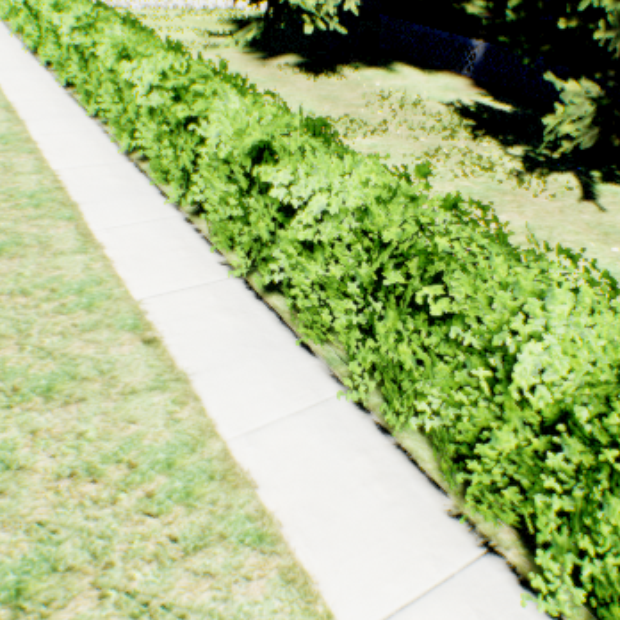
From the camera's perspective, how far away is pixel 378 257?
4.40m

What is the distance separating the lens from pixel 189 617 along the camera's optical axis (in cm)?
344

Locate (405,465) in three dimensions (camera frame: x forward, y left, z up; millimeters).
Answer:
(4410, -759, -1205)

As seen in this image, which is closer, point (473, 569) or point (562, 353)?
point (562, 353)

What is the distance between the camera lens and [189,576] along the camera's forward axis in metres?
3.65

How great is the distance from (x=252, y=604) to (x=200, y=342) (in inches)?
103

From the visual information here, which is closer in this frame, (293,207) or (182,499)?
(182,499)

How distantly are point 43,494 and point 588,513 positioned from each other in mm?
3541

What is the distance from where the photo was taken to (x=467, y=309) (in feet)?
11.6

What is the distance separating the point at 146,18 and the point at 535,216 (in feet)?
61.6

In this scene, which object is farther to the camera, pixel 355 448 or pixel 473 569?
pixel 355 448

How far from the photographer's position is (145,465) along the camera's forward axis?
14.3ft

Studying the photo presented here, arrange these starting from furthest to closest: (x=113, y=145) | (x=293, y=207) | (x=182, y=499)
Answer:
(x=113, y=145), (x=293, y=207), (x=182, y=499)

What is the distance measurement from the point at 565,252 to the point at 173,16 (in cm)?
2331

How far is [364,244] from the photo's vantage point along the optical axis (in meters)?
4.57

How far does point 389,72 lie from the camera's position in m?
17.1

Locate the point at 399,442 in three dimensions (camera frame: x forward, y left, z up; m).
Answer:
(4.60, -0.75, -1.07)

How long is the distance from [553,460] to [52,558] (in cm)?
311

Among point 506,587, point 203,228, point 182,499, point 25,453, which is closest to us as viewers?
point 506,587

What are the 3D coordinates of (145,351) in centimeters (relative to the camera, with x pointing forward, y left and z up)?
(543, 149, -38)

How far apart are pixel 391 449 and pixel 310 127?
11.6 feet

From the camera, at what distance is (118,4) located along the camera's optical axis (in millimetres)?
23293

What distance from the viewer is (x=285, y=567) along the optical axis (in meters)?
3.70
